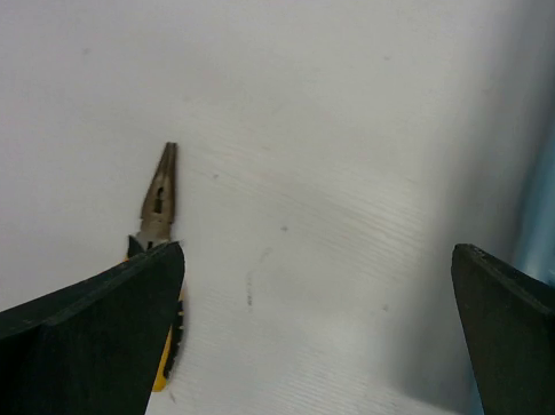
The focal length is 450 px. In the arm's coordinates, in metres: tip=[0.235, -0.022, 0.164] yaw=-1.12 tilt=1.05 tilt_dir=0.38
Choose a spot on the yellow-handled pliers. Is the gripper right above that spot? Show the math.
Yellow-handled pliers: pixel (159, 206)
Going straight down, the gripper lands at: (295, 264)
Offset right in the picture: about -0.092 m
Offset up in the picture: about 0.039 m
Picture right, in the arm's axes = (cos(yaw), sin(yaw)) = (cos(-1.12), sin(-1.12)) = (0.436, -0.900)
Picture up, in the arm's axes = (-sin(yaw), cos(yaw)) = (0.900, 0.436)
Move = offset right * picture right + offset up * picture up = -0.092 * (0.436, -0.900) + 0.039 * (0.900, 0.436) = (-0.005, 0.100) m
Goal = tip + move = (0.235, -0.022) + (-0.005, 0.100) = (0.230, 0.078) m
Distance to move = sqrt((-0.005)^2 + 0.100^2) = 0.100 m
Lined up (within 0.02 m)? 0.100 >= 0.02, so no
